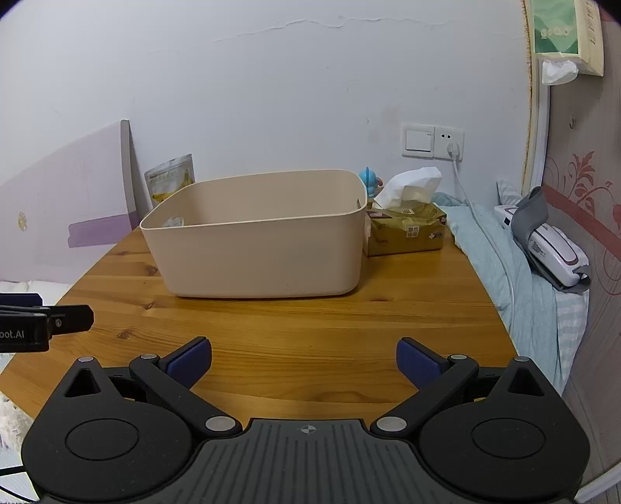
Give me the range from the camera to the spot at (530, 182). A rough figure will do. 0.63 m
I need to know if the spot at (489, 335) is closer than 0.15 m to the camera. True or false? False
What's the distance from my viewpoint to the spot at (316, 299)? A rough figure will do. 0.37 m
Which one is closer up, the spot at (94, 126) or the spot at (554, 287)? The spot at (554, 287)
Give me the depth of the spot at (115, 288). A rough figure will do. 0.43 m
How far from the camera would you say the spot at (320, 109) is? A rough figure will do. 0.65 m
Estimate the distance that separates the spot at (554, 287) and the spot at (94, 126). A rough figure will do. 1.33 m
